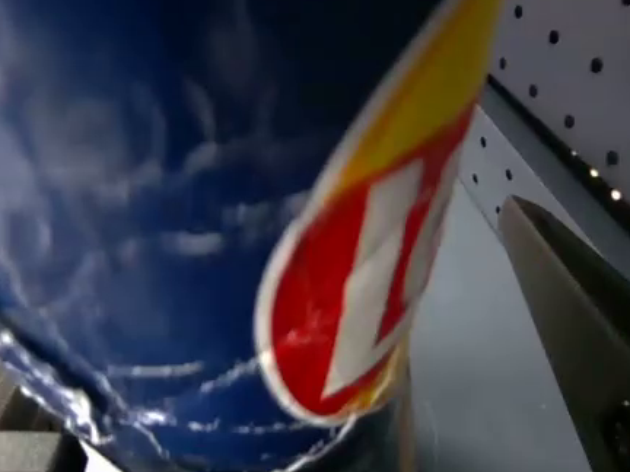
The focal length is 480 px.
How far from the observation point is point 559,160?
230 millimetres

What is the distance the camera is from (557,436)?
19.9cm

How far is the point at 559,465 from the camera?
0.194 meters

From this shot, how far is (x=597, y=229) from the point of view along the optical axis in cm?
20.6

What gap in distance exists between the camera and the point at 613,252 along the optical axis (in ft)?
0.650

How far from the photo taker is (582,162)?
0.218 m

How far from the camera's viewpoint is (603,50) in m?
0.191
